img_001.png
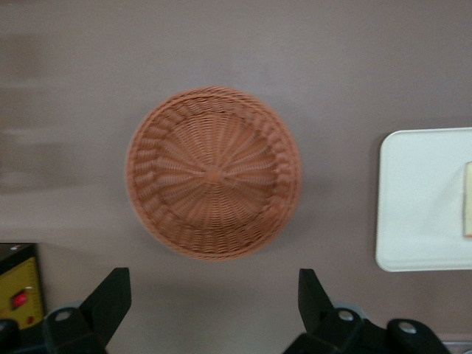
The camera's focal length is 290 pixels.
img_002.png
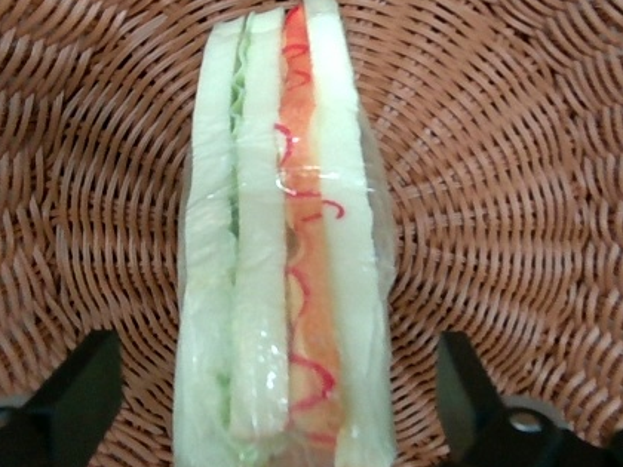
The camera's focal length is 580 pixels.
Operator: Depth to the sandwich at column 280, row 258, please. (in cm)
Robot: 13.7 centimetres
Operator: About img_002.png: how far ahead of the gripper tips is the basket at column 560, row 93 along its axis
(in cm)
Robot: 7.1 centimetres
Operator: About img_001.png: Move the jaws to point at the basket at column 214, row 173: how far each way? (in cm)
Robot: left by 2.9 centimetres; up by 0.6 centimetres
